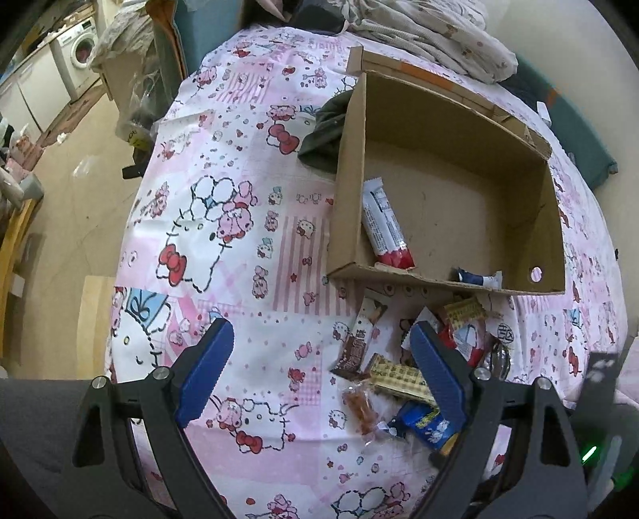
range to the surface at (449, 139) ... 0.25 m
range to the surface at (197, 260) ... 0.22 m
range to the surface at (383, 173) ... 0.27 m
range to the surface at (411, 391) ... 0.18 m
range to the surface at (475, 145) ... 0.24 m
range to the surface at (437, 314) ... 0.22 m
